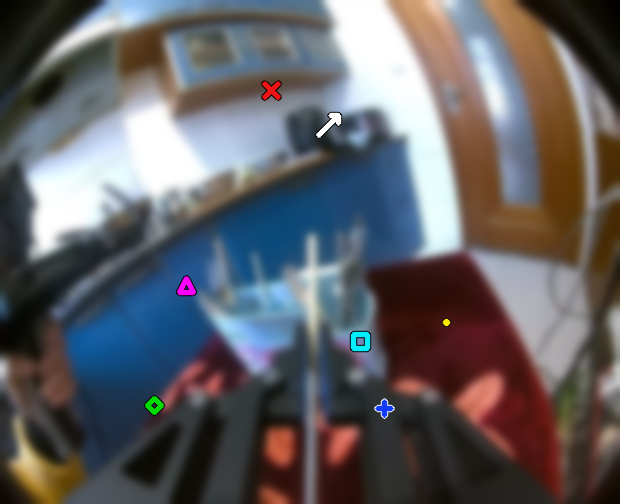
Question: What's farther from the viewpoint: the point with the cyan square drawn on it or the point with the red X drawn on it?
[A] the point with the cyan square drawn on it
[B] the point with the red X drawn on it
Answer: [B]

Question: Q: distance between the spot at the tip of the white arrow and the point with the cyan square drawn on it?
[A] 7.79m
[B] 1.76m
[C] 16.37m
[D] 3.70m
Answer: [B]

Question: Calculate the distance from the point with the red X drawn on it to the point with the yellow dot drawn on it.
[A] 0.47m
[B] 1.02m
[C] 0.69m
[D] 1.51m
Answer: [D]

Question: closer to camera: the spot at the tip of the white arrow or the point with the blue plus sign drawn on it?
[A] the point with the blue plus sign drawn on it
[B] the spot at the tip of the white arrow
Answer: [A]

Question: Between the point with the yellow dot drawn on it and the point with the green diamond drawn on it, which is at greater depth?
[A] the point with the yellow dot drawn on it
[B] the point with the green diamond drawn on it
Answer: [B]

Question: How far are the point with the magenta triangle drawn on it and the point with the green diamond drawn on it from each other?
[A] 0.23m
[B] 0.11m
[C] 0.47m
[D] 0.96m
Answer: [C]

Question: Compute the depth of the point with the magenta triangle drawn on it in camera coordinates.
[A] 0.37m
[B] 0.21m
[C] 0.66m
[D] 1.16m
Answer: [C]

